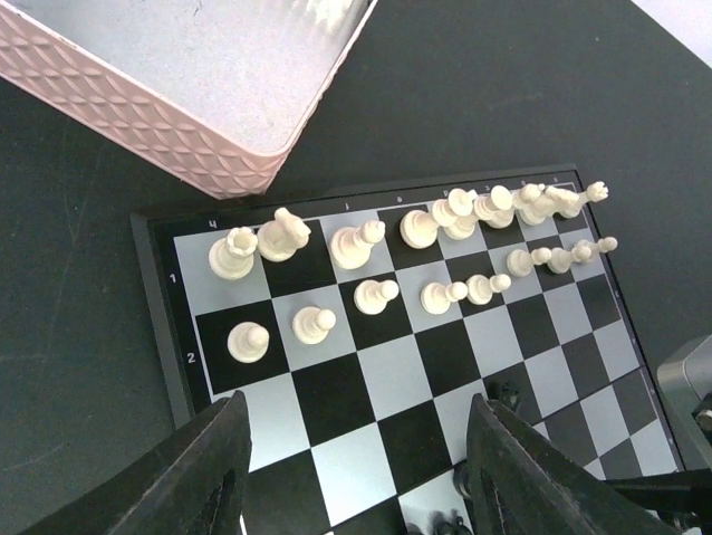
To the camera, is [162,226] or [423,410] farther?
[423,410]

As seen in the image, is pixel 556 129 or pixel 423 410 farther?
pixel 556 129

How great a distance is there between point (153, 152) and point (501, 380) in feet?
0.65

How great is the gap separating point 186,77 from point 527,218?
0.656 feet

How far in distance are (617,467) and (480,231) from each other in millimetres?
156

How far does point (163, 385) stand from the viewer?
17.3 centimetres

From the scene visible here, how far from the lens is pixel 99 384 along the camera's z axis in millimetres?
165

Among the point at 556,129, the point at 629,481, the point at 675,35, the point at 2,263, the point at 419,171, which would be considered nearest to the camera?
the point at 2,263

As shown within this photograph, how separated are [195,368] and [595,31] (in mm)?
441

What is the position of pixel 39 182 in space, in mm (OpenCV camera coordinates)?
(-127, -34, 174)

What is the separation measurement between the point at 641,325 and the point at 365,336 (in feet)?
0.76

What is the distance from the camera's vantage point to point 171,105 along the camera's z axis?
154 mm

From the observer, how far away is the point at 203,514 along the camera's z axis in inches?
3.05

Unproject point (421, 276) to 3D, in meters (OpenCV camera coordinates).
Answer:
(0.033, 0.005, 0.220)

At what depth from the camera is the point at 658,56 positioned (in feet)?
1.43

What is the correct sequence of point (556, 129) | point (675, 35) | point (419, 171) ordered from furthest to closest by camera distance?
point (675, 35), point (556, 129), point (419, 171)

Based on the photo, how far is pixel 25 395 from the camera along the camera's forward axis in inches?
6.07

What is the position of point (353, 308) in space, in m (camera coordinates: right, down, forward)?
(-0.001, 0.019, 0.200)

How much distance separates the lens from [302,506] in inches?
6.66

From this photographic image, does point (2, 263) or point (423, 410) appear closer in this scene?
point (2, 263)

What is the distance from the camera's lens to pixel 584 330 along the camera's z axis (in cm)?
26.2

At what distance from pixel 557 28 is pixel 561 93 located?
0.07 meters

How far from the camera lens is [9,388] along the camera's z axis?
0.15 meters
